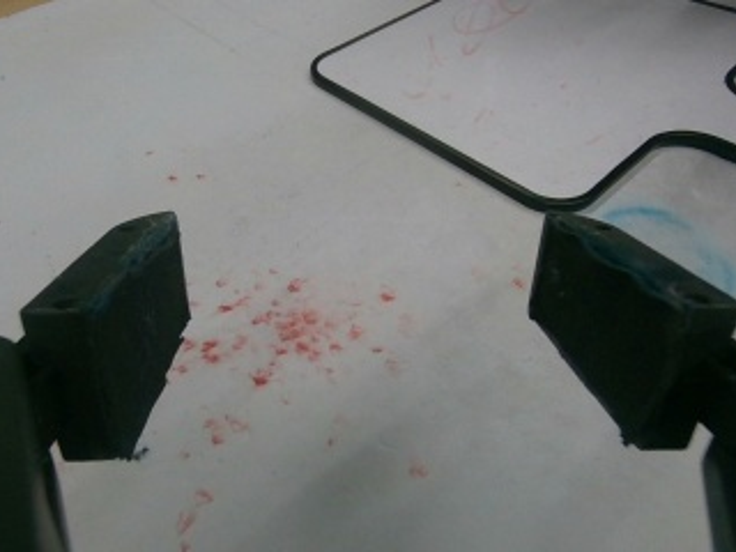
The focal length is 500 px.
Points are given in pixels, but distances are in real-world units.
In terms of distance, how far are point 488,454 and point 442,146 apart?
131 millimetres

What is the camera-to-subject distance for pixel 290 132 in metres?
0.231

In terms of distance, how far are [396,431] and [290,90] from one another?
0.184m

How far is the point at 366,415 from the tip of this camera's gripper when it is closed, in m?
0.059

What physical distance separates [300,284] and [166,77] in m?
0.166

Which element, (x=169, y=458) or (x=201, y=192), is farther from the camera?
(x=201, y=192)

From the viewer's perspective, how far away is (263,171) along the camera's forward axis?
214 mm

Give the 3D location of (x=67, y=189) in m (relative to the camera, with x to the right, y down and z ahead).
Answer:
(-0.130, -0.037, 0.206)

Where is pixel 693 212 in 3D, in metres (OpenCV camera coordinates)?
(0.123, -0.024, 0.197)

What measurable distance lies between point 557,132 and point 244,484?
18.9 cm

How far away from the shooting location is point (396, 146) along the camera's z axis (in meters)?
0.224

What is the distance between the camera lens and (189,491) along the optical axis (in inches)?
5.15

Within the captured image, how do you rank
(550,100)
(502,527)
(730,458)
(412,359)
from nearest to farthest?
(730,458) < (502,527) < (412,359) < (550,100)

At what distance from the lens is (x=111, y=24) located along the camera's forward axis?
1.003ft

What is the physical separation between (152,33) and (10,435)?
1.009 feet

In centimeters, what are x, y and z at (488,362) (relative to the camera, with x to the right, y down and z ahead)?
(3.7, 2.7, 15.7)

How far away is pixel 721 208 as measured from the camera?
0.654 feet

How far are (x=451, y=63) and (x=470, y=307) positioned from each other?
152mm

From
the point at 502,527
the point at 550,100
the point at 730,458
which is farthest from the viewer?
the point at 550,100

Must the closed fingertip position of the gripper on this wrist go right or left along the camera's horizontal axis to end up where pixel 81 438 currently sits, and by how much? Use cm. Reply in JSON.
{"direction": "left", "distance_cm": 4.2}

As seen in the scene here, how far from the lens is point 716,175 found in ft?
0.693

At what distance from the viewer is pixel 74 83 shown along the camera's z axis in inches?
10.26

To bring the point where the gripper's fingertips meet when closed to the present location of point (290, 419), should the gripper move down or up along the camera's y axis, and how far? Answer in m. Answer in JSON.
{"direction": "down", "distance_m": 0.046}

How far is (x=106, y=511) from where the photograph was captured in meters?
0.127

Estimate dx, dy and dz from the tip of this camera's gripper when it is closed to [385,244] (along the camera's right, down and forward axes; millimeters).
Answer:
(9, -7, 80)

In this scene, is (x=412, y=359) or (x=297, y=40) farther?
(x=297, y=40)

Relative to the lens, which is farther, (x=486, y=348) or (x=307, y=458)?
(x=486, y=348)
